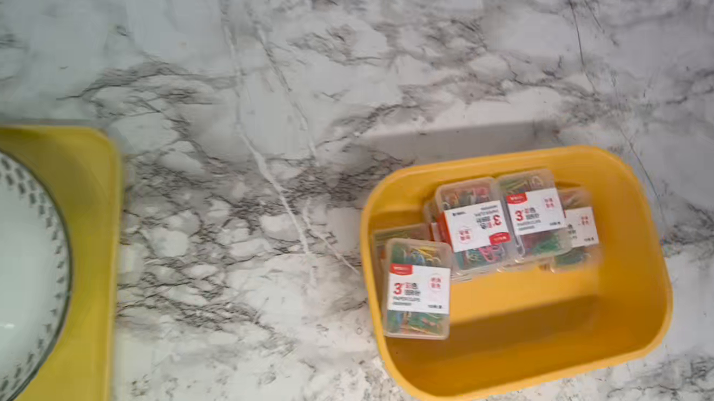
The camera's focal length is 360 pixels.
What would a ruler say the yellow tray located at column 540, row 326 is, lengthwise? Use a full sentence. Measured along its longest side, the yellow tray located at column 540, row 326 is about 233 millimetres.
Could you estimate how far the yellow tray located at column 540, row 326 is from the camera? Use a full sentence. In camera coordinates, the yellow tray located at column 540, row 326 has a depth of 330 millimetres.
